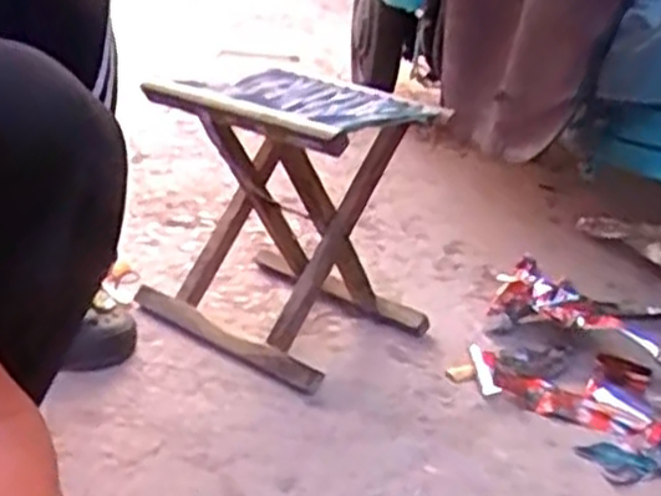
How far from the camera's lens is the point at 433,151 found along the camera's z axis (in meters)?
2.072

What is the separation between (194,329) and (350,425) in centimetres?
26.4

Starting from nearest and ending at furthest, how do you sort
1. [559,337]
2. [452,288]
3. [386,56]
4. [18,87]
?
[18,87]
[559,337]
[452,288]
[386,56]

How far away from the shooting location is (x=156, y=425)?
941mm

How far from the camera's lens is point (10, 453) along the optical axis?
0.324m

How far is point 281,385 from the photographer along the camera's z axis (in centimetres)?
102.1

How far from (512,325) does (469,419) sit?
10.10 inches

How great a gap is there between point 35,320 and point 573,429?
727 mm

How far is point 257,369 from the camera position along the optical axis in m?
1.049

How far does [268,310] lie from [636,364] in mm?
496

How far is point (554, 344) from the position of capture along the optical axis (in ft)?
3.867

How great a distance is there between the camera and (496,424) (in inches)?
39.62

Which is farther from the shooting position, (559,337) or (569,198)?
(569,198)

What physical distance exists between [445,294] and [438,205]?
0.543 meters

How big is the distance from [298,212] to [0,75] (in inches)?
40.30

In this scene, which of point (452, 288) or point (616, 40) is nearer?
point (616, 40)

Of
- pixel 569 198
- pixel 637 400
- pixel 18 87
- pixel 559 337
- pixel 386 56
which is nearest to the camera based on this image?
pixel 18 87

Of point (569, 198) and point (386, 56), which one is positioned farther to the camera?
point (386, 56)

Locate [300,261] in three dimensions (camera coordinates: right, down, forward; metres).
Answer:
(-0.043, 0.019, 1.269)

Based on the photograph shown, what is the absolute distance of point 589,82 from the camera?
1.168 metres

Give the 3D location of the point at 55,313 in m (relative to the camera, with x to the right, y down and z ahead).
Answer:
(-0.128, 0.030, 0.415)

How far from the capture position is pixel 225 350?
1.082m

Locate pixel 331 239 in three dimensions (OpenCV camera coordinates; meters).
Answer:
(0.002, -0.010, 1.087)
